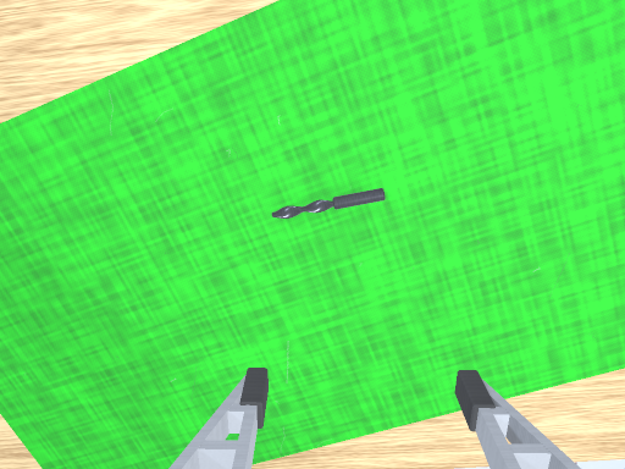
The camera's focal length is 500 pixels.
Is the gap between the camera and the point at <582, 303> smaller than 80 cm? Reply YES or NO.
YES.
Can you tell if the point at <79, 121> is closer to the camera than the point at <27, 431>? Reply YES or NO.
YES.
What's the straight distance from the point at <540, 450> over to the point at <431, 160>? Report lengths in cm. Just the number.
21.7
